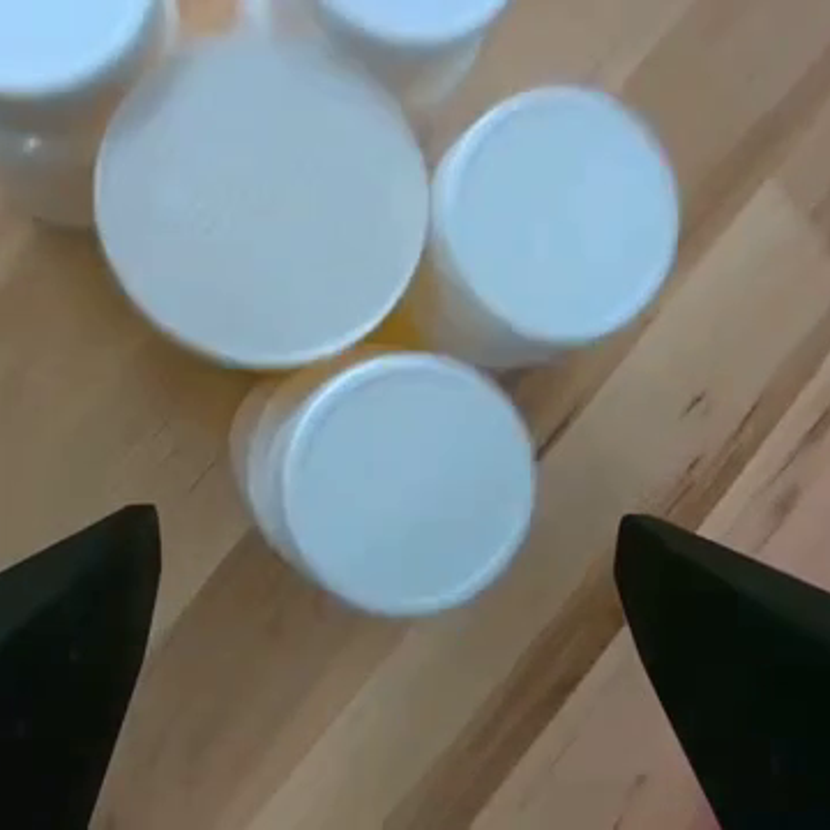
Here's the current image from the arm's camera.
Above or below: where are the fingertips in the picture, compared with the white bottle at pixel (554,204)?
In the picture, the fingertips are below the white bottle at pixel (554,204).
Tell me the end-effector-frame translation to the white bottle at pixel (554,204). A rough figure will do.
Shift 2 centimetres to the right, 5 centimetres up and 1 centimetre forward.
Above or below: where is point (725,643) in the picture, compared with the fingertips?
In the picture, point (725,643) is below the fingertips.
